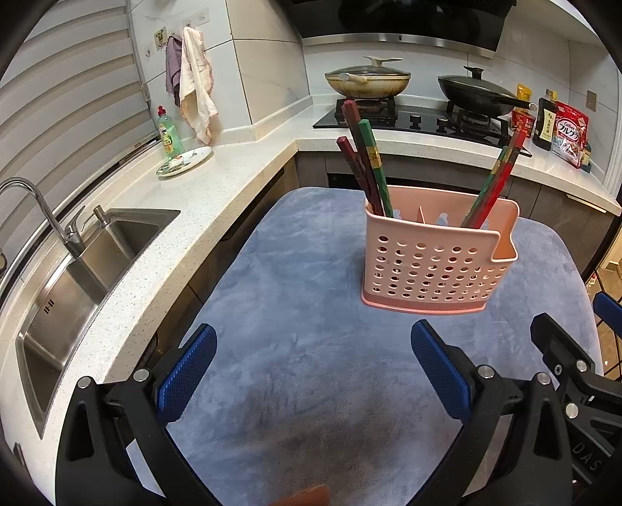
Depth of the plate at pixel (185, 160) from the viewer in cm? ~67.8 cm
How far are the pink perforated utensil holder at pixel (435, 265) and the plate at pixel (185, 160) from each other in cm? ~78.3 cm
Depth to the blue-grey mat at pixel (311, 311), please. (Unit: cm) ~30.9 cm
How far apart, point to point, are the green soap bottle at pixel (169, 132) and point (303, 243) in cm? ~73.3 cm
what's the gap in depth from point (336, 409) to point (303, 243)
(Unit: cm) ~18.7 cm
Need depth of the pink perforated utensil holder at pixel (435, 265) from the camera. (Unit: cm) ~22.3 cm
